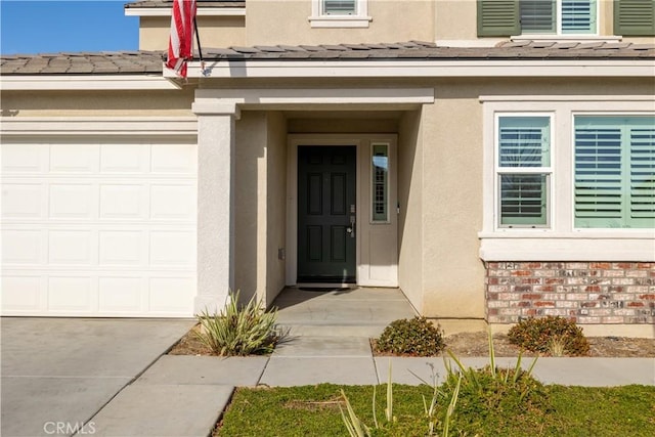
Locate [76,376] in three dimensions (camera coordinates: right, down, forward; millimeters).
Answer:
(-2398, 1504, 4930)

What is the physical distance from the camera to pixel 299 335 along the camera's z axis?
655cm

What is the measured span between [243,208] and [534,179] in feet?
13.0

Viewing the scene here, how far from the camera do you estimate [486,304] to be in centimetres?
663

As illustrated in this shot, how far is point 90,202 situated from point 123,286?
127cm

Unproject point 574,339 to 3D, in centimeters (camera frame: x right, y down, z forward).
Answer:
(275, 134, 575)

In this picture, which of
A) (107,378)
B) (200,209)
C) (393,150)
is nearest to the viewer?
(107,378)

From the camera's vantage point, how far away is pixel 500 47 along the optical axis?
698 cm

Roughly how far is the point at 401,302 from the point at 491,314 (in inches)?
79.2

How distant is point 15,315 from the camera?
24.1 ft

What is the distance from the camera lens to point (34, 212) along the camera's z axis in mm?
7316

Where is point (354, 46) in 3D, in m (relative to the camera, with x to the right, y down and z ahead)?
(0.38, -2.41, 7.25)

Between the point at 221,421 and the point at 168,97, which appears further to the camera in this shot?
the point at 168,97

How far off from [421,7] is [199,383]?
22.6 feet

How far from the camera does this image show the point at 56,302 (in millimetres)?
7301

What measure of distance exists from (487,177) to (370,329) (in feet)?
8.19

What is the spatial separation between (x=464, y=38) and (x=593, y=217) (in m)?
3.25

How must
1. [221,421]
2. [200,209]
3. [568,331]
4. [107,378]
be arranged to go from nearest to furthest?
[221,421] → [107,378] → [568,331] → [200,209]

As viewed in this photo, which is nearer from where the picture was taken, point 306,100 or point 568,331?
point 568,331

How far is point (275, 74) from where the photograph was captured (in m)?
6.70

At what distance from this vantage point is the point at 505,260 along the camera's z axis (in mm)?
6508

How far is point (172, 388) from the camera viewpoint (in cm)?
464

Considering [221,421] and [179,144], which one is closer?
[221,421]
